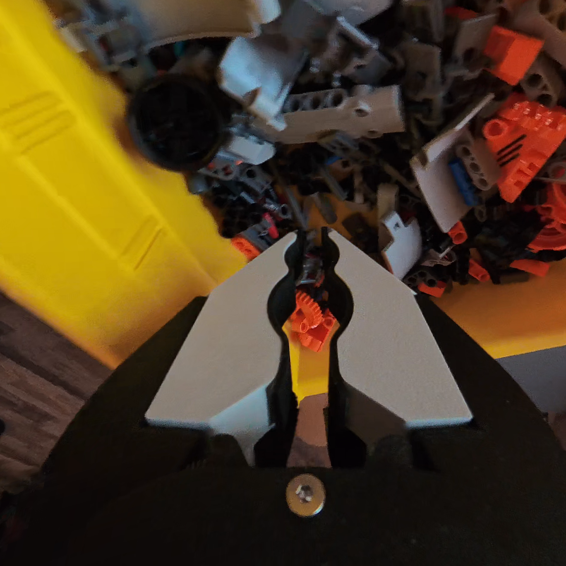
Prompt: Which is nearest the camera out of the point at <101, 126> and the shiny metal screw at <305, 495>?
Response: the shiny metal screw at <305, 495>

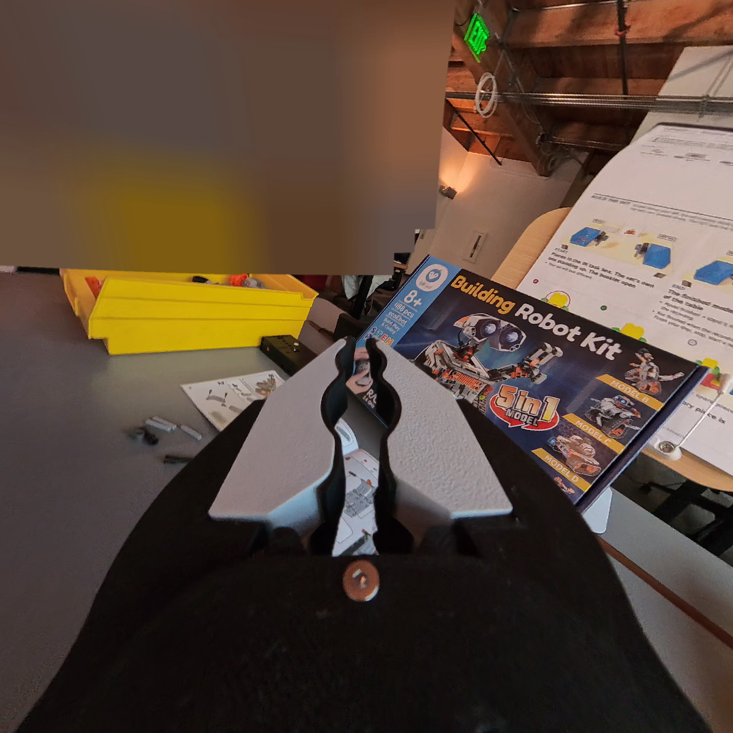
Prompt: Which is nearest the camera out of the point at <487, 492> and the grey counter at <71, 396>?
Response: the point at <487, 492>

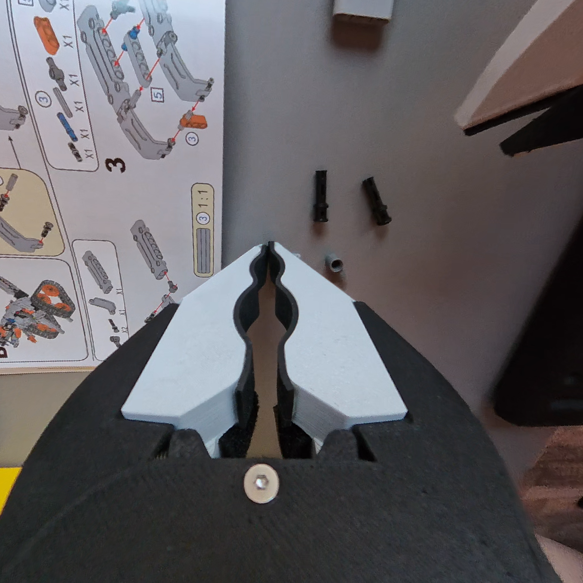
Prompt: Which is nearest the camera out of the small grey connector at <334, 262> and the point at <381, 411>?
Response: the point at <381, 411>

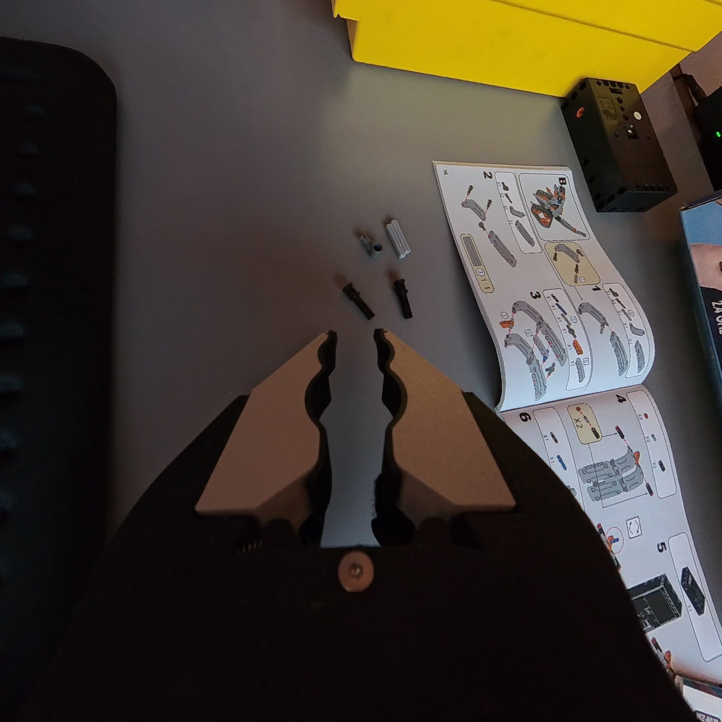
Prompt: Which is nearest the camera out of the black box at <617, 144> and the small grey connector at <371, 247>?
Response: the small grey connector

